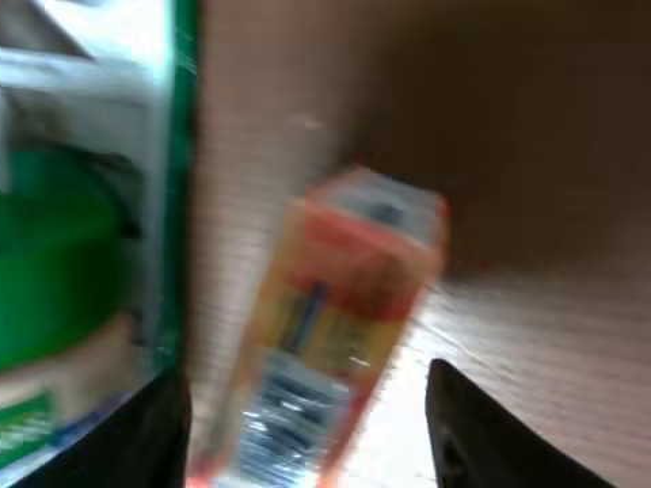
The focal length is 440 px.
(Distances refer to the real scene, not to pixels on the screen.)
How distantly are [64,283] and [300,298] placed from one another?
5.5cm

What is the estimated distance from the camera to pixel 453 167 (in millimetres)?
110

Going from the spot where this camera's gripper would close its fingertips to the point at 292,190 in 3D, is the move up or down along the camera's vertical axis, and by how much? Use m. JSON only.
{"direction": "up", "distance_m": 0.049}

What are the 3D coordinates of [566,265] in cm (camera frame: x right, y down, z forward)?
(5.8, 0.5, 11.0)

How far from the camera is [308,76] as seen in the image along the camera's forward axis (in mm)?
112

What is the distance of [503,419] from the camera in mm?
70

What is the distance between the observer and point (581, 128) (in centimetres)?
10.1

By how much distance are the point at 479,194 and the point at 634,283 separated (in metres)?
0.041

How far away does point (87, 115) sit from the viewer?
117mm

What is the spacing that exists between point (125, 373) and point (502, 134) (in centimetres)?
11.1

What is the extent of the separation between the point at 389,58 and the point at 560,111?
4.0 centimetres

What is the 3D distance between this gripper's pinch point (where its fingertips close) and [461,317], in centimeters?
5.1

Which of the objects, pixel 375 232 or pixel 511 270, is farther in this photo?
pixel 511 270

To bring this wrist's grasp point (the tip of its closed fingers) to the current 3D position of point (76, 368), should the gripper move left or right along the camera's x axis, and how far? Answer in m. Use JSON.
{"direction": "left", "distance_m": 0.050}

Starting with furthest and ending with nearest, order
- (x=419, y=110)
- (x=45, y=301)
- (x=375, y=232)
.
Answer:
(x=419, y=110)
(x=45, y=301)
(x=375, y=232)

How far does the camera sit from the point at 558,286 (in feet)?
0.365

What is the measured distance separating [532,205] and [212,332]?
10.0 cm

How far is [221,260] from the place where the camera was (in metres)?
0.133

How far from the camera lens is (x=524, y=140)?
10.4cm

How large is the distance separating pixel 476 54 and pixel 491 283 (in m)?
0.056

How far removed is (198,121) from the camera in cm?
12.2

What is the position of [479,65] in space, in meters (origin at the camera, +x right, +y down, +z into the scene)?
(0.035, -0.041, 0.102)

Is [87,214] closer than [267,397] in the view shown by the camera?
No

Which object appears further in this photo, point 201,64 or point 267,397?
point 201,64

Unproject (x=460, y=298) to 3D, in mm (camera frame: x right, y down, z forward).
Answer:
(35, 14, 118)

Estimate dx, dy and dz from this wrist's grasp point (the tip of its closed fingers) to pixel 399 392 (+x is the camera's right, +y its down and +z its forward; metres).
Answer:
(0.027, 0.009, 0.036)

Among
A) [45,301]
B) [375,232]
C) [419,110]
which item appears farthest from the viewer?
[419,110]
